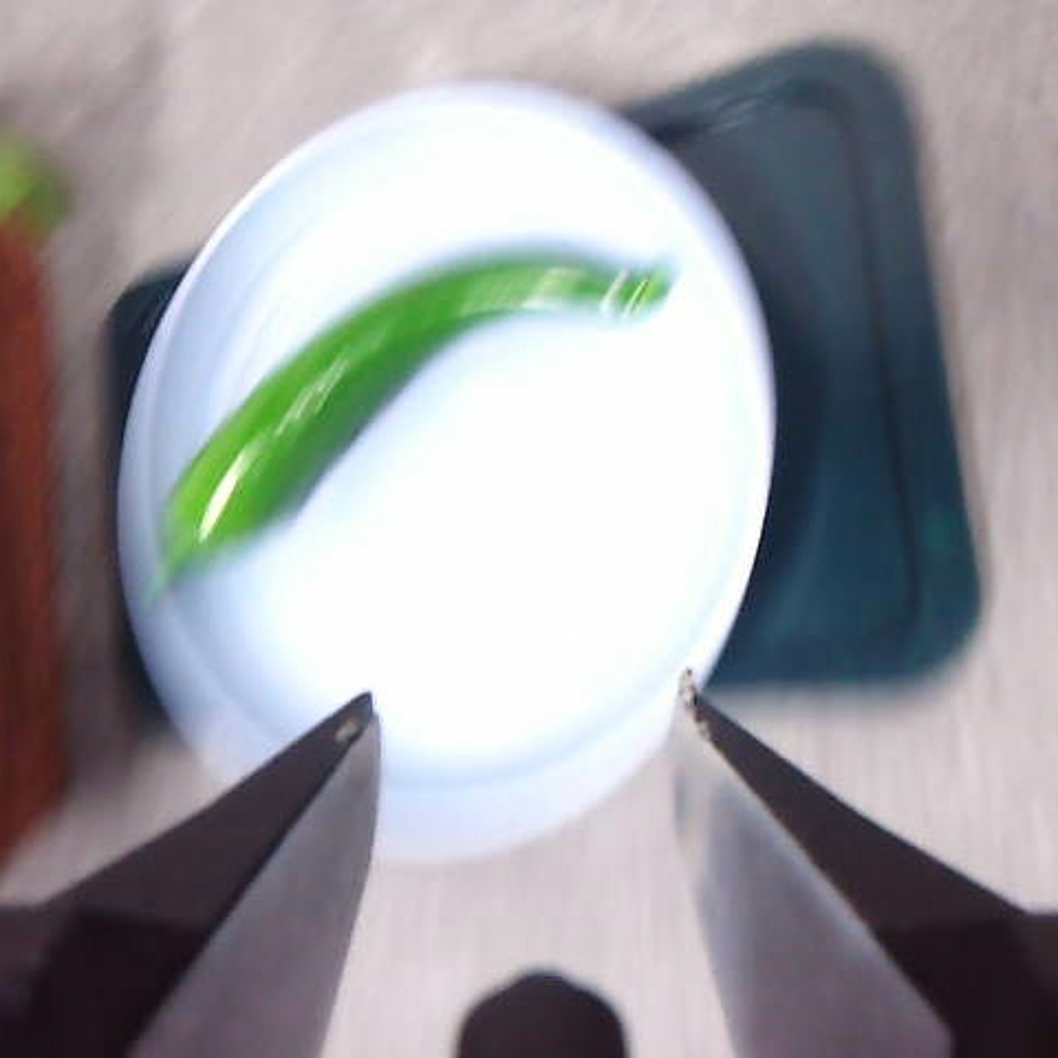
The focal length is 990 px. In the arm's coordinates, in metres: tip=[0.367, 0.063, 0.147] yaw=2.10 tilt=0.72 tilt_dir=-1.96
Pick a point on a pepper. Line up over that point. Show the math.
Pepper: pixel (369, 386)
Where the gripper would land: (761, 716)
Gap right in the picture ≈ -0.099 m
Gap up in the picture ≈ 0.088 m
Picture right, in the arm's axes = (cos(yaw), sin(yaw)) = (cos(2.10), sin(2.10)) = (-0.505, 0.863)
Picture up, in the arm's axes = (-sin(yaw), cos(yaw)) = (-0.863, -0.505)
Move = gap right × picture right + gap up × picture up = -0.099 × (-0.505, 0.863) + 0.088 × (-0.863, -0.505) = (-0.026, -0.130) m
New position = tip + move = (0.367, 0.063) + (-0.026, -0.130) = (0.341, -0.067) m
Distance to move = √((-0.026)² + (-0.130)²) = 0.133 m
Lined up already (within 0.02 m)? 0.133 ≥ 0.02, so no
